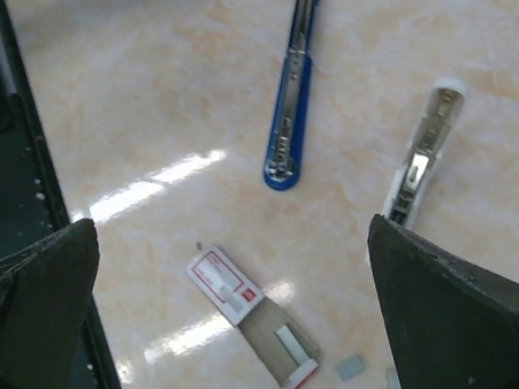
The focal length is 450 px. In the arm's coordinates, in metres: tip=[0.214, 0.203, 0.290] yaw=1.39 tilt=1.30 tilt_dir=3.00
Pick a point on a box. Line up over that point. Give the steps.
Box: pixel (277, 341)
Where the gripper would land: (276, 317)
Error right in the picture ≈ 0.000 m
Error up in the picture ≈ -0.019 m
Picture right, in the arm's axes = (cos(yaw), sin(yaw)) = (cos(1.39), sin(1.39)) = (0.180, 0.984)
Picture up, in the arm's axes = (-sin(yaw), cos(yaw)) = (-0.984, 0.180)
Move = error right * picture right + error up * picture up = 0.000 * (0.180, 0.984) + (-0.019) * (-0.984, 0.180) = (0.019, -0.003) m
Goal = tip + move = (0.214, 0.203) + (0.019, -0.003) = (0.233, 0.200) m
Length of the move = sqrt(0.019^2 + (-0.003)^2) = 0.019 m
Lined up to begin with (within 0.02 m)? 0.019 < 0.02, so yes
